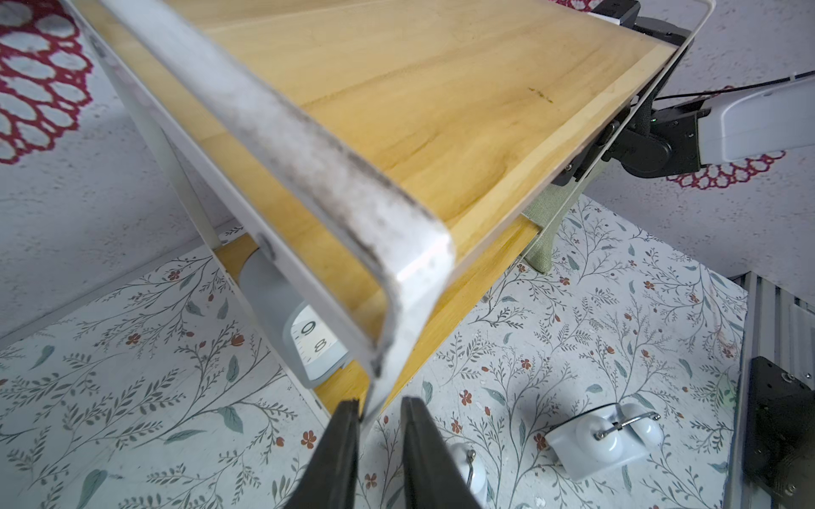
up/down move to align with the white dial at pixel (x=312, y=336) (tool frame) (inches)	1.0 down
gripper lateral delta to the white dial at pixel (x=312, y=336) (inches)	1.7 left
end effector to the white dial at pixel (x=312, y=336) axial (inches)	2.4
